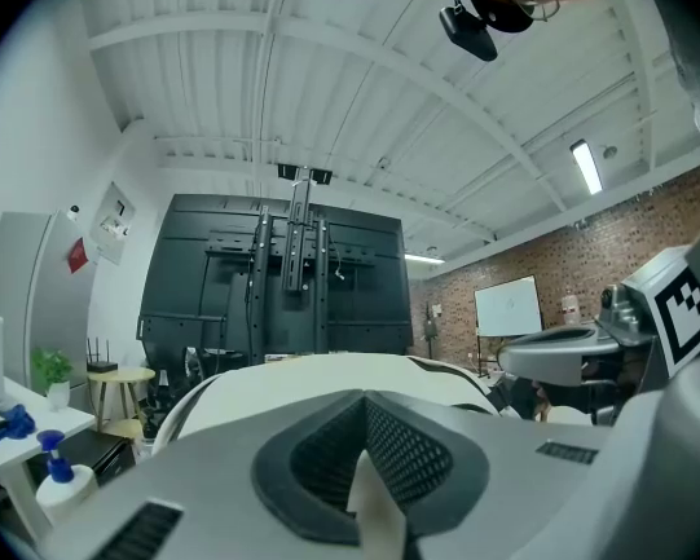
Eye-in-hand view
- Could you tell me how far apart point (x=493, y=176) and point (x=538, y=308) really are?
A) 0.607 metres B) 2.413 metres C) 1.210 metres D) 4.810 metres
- B) 2.413 metres
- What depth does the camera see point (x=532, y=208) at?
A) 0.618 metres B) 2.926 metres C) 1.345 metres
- B) 2.926 metres
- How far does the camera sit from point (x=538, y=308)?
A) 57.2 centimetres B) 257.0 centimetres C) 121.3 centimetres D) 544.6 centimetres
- B) 257.0 centimetres
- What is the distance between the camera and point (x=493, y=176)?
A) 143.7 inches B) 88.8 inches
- B) 88.8 inches
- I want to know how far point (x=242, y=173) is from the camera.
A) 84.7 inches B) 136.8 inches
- A) 84.7 inches
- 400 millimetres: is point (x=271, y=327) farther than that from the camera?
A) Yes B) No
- A) Yes
